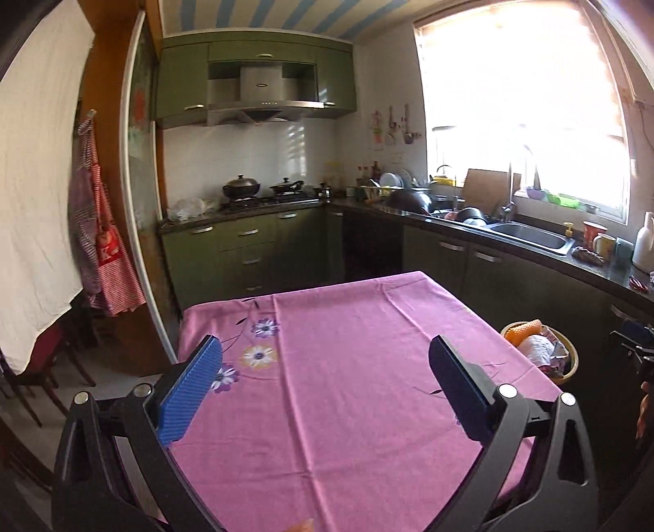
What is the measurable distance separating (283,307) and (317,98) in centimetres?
198.2

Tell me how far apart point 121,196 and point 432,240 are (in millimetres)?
1464

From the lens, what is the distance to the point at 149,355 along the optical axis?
114.6 cm

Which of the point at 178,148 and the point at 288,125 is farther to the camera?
the point at 288,125

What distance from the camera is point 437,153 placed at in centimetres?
155.2

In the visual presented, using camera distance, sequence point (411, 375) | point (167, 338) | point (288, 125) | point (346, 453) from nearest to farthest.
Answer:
point (346, 453) < point (411, 375) < point (167, 338) < point (288, 125)

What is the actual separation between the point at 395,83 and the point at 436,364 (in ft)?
7.222

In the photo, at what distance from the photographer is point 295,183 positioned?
6.531 ft

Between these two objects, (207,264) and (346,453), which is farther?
(207,264)

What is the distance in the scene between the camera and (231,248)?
1745mm

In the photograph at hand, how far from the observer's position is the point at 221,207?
197.0cm

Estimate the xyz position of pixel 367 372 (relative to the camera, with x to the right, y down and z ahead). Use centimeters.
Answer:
(6.7, 16.4, 36.9)

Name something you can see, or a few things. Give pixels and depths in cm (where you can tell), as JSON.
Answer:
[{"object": "apron", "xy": [102, 246]}, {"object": "pink flowered tablecloth", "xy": [348, 368], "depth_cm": 38.1}]

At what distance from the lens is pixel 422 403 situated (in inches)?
11.63

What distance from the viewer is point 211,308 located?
53.8 cm

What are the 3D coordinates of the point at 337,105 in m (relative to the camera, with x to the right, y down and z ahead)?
(0.116, -1.441, 1.903)

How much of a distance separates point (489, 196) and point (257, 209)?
5.053 feet

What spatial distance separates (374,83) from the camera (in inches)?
69.75
